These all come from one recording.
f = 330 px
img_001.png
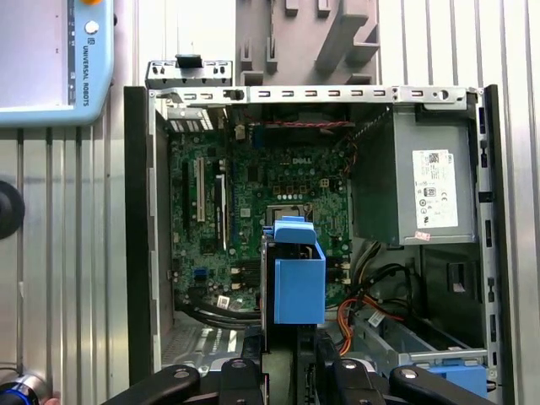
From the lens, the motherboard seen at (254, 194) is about 0.460 m away.
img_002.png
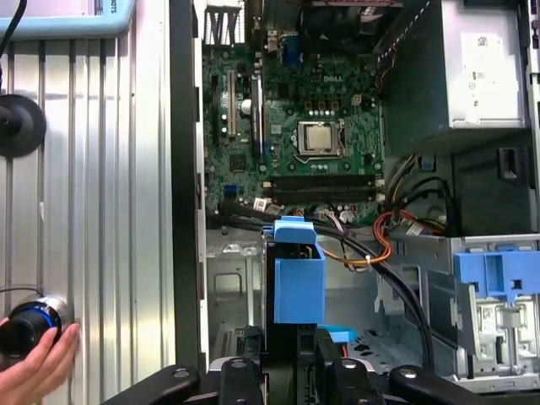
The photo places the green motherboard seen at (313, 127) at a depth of 0.445 m.
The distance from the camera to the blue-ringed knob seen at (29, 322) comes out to 0.389 m.
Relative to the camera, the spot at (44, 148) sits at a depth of 0.439 m.
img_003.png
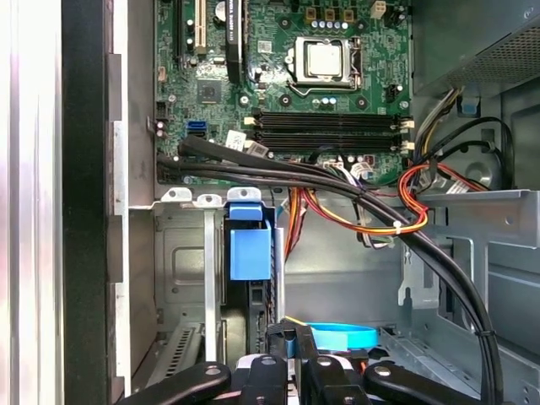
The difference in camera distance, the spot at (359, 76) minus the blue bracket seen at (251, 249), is 0.150 m.
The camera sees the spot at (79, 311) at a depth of 0.148 m.
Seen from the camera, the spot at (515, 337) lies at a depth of 0.257 m.
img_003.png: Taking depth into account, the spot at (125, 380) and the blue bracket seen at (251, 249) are 0.085 m apart.
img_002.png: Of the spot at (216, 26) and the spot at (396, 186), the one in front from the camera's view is the spot at (216, 26).
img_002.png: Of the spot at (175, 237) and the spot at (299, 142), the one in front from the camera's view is the spot at (175, 237).
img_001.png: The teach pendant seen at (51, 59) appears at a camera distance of 0.439 m.
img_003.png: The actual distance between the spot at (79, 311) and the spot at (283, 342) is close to 0.093 m.
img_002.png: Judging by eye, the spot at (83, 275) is 0.435 m from the camera.
